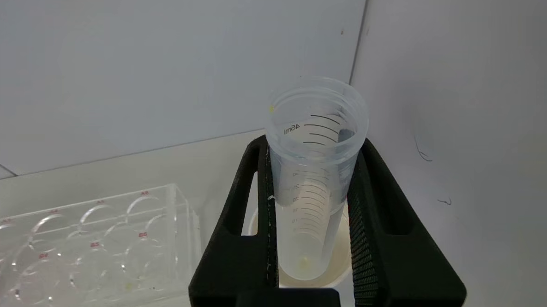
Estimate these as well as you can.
Please tell me the depth of the spot at pixel (220, 110) as seen from the camera. (Unit: inches) Round it. Format: JSON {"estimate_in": 13}
Please tell me the depth of the spot at pixel (123, 23) as seen from the camera. (Unit: inches) Round it. Format: JSON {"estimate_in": 9}
Please tell me the depth of the spot at pixel (42, 55) as seen from the camera. (Unit: inches) Round it. Format: JSON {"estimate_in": 10}
Please tell me the depth of the spot at pixel (186, 172) as seen from the camera. (Unit: inches) Round it. Format: JSON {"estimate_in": 14}
Please tell me the depth of the spot at pixel (399, 145) as seen from the camera. (Unit: inches) Round it. Format: JSON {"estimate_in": 10}
Please tell me the depth of the spot at pixel (67, 1) as seen from the camera. (Unit: inches) Round it. Format: JSON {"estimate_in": 9}
Measure the spot at pixel (399, 145) to the spot at pixel (42, 55), straight line. (Unit: inches) Round it. Format: JSON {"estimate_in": 12}
How far would I have to move to get from the spot at pixel (220, 110) to the spot at pixel (123, 23) in a straight line? (Unit: inches) Round it. Format: JSON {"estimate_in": 5}
